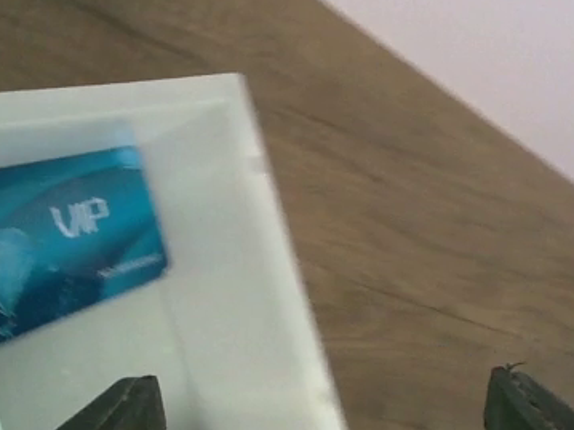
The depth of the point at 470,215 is 46.3 cm.
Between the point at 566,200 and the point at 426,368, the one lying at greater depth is the point at 566,200.
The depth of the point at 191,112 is 22.6 cm.
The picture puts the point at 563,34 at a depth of 40.0 cm.
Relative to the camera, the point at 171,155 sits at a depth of 25.2 cm.
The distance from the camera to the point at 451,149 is 46.2 cm.
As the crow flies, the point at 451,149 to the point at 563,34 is 11.2 cm.
